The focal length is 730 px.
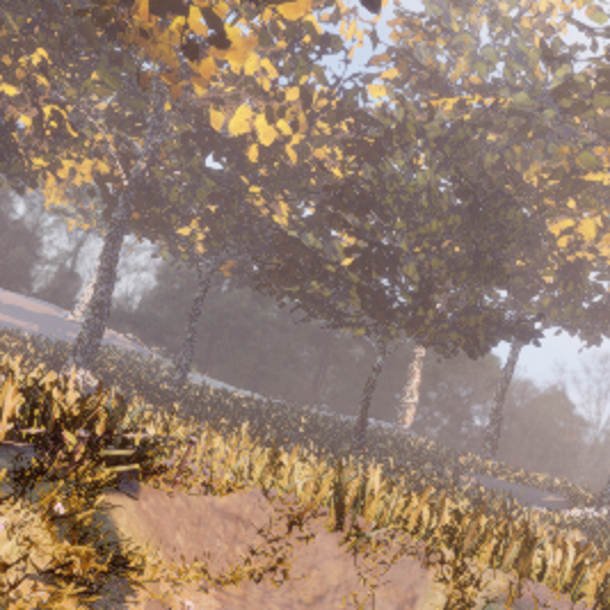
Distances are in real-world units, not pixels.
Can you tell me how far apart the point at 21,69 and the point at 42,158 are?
4593 mm

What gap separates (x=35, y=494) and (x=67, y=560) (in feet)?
3.14

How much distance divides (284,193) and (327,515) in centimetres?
3655

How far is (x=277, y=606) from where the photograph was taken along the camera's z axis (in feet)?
35.0

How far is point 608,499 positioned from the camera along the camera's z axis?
37.7 metres

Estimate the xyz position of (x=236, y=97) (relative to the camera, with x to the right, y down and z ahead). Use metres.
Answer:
(-4.34, -11.86, 46.69)

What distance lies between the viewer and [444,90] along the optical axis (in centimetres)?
5375

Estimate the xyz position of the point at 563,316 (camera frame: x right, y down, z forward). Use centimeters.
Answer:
(1664, 128, 4964)

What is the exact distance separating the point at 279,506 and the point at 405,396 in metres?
47.4

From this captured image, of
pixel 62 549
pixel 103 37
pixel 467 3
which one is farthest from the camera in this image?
pixel 467 3

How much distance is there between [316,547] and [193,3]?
1788 cm

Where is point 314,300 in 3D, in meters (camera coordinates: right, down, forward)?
(0.36, 0.13, 41.88)

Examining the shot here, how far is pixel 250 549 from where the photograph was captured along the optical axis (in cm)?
1150

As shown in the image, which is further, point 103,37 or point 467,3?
point 467,3

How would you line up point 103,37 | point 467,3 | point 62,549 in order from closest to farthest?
point 62,549 < point 103,37 < point 467,3

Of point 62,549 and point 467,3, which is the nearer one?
point 62,549

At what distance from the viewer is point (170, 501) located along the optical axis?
35.8ft

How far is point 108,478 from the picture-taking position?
959 cm

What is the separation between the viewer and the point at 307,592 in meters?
11.4

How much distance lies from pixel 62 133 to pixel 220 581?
122 ft

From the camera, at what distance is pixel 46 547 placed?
801cm

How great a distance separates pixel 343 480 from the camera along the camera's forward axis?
42.1 feet
